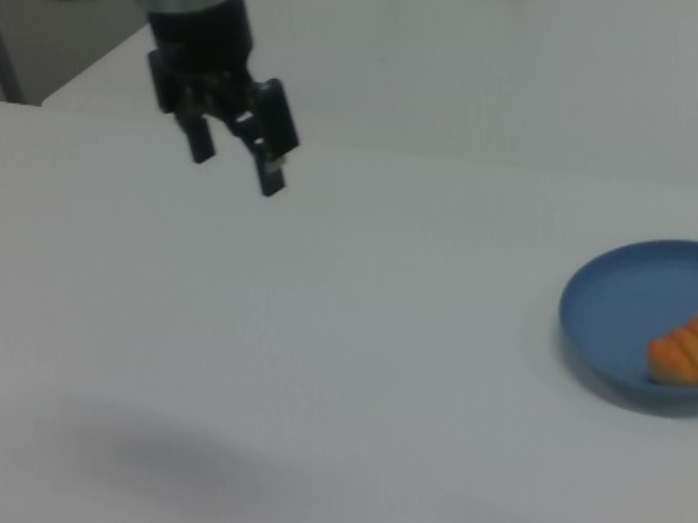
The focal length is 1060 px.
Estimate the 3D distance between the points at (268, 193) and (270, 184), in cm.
1.0
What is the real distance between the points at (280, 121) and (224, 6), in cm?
9.6
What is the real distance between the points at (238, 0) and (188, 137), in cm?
15.4
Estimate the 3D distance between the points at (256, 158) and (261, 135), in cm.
2.9
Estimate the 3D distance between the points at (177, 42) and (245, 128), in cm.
8.7
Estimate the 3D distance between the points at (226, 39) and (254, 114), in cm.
6.0
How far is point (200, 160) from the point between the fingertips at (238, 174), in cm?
4.5
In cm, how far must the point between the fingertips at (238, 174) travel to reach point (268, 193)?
5.0
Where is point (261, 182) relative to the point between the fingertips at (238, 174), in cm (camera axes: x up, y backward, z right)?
-0.8, 4.4, 2.3
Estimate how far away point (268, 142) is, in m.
0.81
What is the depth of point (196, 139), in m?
0.91
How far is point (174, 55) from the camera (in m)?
0.80
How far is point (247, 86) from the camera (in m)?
0.81
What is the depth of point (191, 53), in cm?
79.2
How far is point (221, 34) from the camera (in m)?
0.79
